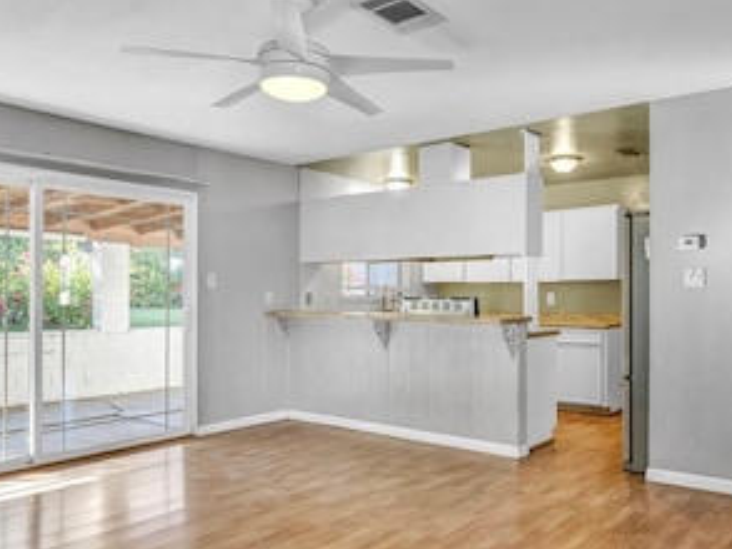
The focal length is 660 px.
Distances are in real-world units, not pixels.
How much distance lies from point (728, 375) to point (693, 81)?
189 cm

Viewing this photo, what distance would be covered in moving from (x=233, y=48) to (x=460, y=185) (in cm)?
262

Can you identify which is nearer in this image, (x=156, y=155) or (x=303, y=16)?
(x=303, y=16)

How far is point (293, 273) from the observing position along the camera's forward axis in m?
7.07

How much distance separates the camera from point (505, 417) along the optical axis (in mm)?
5162

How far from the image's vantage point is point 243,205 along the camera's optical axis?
6.56 metres

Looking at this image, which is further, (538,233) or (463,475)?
(538,233)

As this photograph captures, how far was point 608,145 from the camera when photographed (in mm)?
5831

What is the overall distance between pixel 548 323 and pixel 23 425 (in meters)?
5.14

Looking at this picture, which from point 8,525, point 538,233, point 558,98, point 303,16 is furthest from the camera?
point 538,233

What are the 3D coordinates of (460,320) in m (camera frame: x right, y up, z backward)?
(0.80, -0.39, -5.32)

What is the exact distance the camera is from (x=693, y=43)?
3420mm

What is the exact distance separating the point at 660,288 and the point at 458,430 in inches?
80.6

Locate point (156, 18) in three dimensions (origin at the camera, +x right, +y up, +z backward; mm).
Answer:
(-996, 1223, -3307)

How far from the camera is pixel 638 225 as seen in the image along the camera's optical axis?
471 cm

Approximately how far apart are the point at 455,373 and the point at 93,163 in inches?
133

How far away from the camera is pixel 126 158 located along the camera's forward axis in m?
5.61

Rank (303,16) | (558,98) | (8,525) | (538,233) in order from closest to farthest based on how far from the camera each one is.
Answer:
(303,16) < (8,525) < (558,98) < (538,233)

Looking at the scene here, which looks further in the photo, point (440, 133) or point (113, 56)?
point (440, 133)

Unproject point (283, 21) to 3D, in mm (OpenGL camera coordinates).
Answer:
(-345, 1092, -2939)

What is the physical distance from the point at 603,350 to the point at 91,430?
4.97 metres

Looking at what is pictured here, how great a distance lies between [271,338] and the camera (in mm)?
6761

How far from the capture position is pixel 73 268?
5.27 meters
